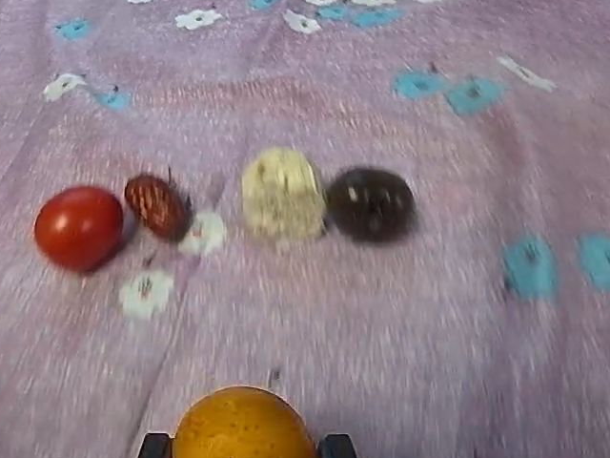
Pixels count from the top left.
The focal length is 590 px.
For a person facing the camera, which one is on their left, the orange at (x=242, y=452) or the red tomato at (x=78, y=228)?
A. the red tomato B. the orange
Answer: B.
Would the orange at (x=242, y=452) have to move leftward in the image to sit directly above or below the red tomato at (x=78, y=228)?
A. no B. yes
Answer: B.
